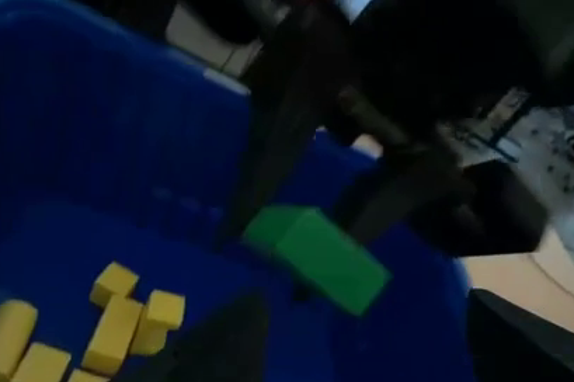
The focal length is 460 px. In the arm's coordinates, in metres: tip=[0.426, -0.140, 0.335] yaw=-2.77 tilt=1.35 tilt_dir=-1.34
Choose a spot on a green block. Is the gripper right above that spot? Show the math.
Green block: pixel (316, 260)
Spot straight below the gripper: below the picture
Gap right in the picture: about -0.009 m
Gap up in the picture: about 0.018 m
Picture right, in the arm's axes = (cos(yaw), sin(yaw)) = (cos(-2.77), sin(-2.77)) = (-0.932, -0.363)
Picture up, in the arm's axes = (-sin(yaw), cos(yaw)) = (0.363, -0.932)
Move = gap right * picture right + gap up * picture up = -0.009 * (-0.932, -0.363) + 0.018 * (0.363, -0.932) = (0.015, -0.014) m
Goal = tip + move = (0.426, -0.140) + (0.015, -0.014) = (0.441, -0.154) m
Length of the move = sqrt(0.015^2 + (-0.014)^2) = 0.021 m
Lined up (within 0.02 m)? 0.021 >= 0.02, so no
